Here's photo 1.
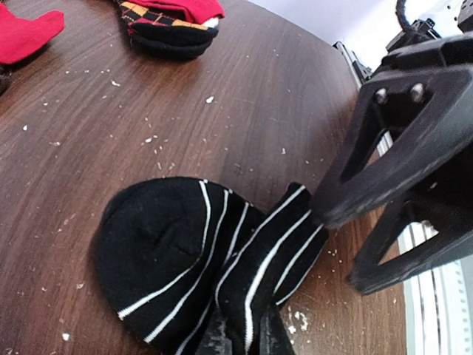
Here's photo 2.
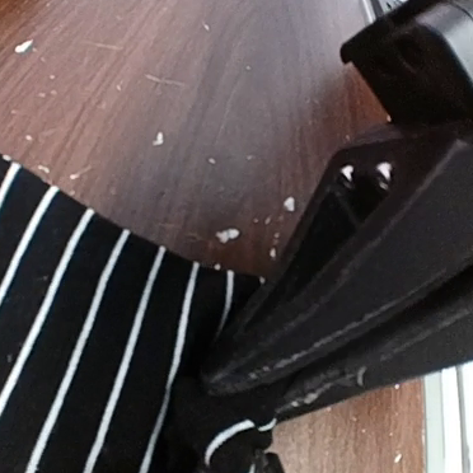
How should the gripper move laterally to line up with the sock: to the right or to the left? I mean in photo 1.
Left.
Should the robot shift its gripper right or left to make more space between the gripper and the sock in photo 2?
Right.
